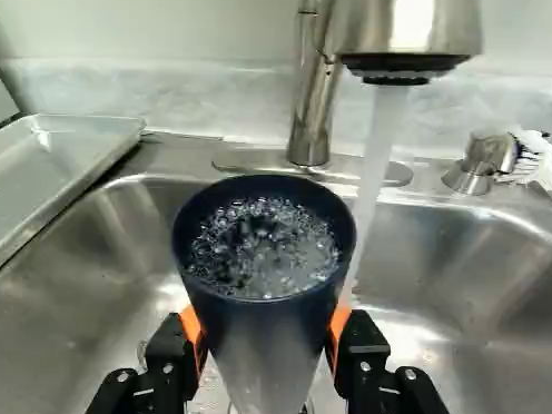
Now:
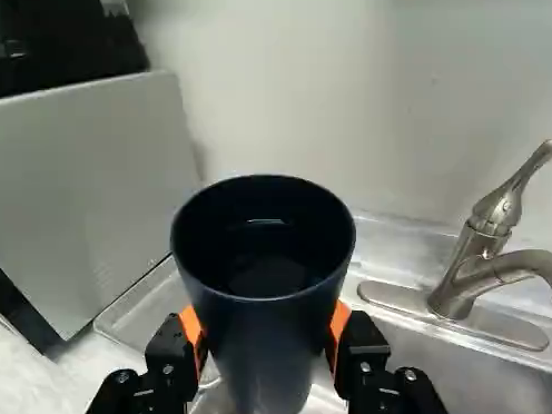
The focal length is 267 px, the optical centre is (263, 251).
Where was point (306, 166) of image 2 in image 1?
[118, 0]
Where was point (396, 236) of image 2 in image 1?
[250, 86]
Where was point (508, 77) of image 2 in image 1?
out of view
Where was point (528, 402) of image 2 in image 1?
[402, 247]
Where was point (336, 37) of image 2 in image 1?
out of view
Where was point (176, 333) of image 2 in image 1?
on the gripper
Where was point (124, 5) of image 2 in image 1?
out of view
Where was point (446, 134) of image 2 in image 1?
out of view
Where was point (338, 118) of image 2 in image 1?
out of view
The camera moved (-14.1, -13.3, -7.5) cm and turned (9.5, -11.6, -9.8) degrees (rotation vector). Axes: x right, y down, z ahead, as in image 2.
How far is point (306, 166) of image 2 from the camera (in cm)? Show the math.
Match in image 1: (118, 0)
Lens distortion: too large to triangulate
Depth ≈ 49.7 cm
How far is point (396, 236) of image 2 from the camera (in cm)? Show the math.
Match in image 1: (250, 86)
Lens distortion: small
With the camera's turn undone = (250, 86) rotated by (-9.5, 11.6, 9.8) degrees = (326, 144)
Parallax in y = 144 - 236 = -92 px
Pixels from centre = 144 - 251 = -107 px
Depth = (focal length × move down - pixels from centre × move ahead) / parallax = (267 × (-13.3) - (-107) × (-7.5)) / (-92) = (-3551.1 - 802.5) / (-92) = -4353.6 / (-92) = 47.3 cm
